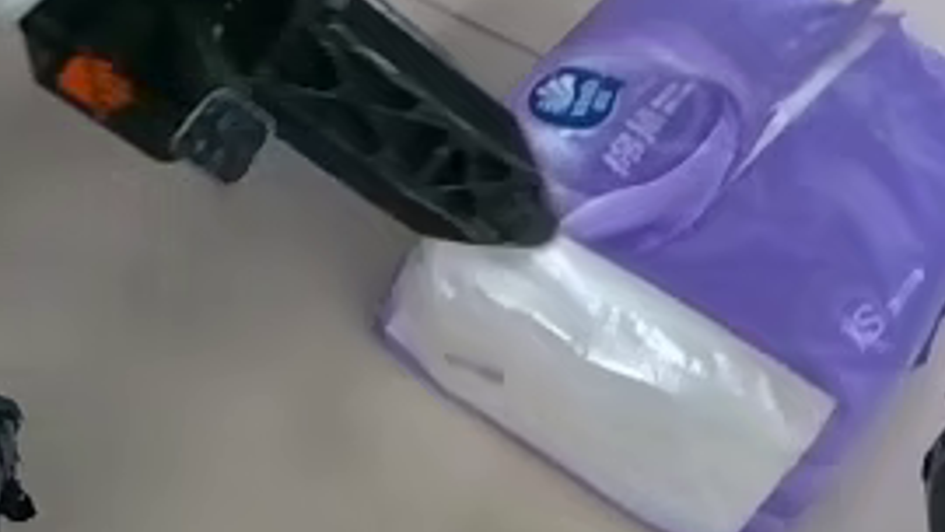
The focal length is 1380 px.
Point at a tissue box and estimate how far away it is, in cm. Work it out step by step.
Pixel: (775, 176)
Opposite edges: (516, 98), (915, 364)
Apparent size = √((915 − 516)² + (364 − 98)²) = 480 px
Real size ≈ 8.8 cm
Depth = focal length × real size ÷ apparent size = 1380 × 8.8 ÷ 480 = 25.3 cm
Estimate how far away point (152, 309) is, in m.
0.27
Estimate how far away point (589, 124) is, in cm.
25.2
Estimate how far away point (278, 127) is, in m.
0.23
